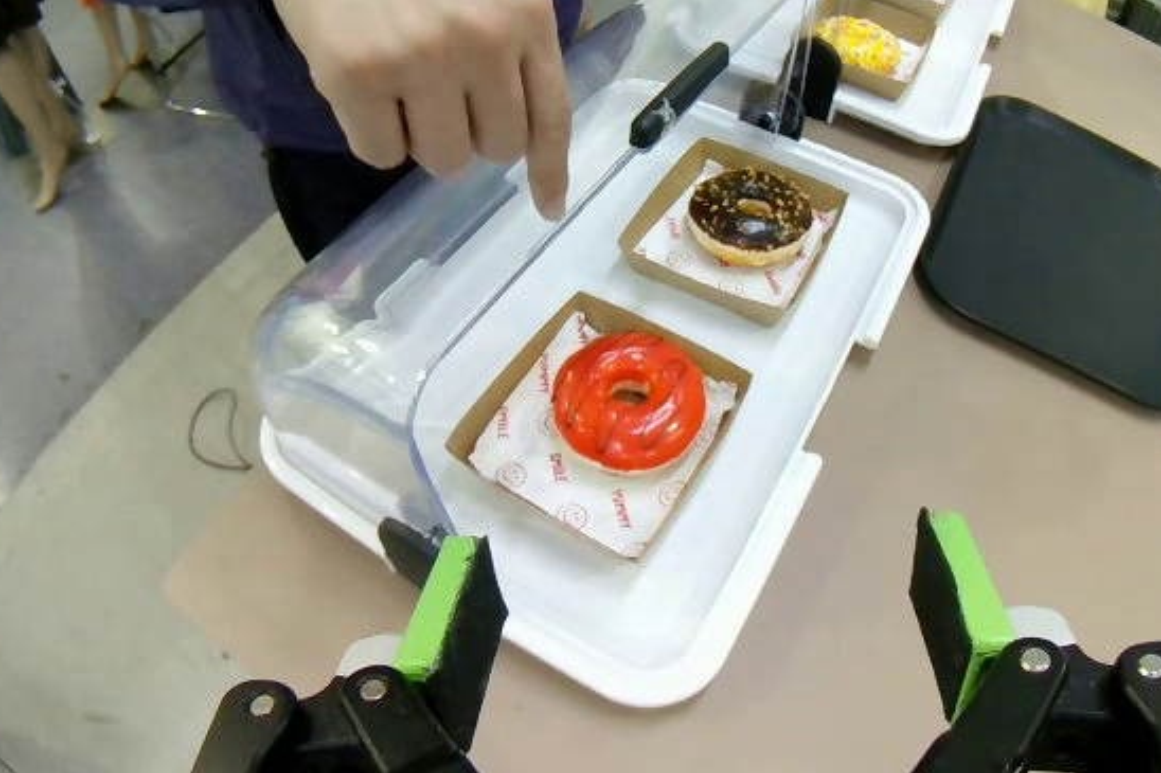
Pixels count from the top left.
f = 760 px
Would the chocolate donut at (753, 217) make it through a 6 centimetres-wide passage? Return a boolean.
False
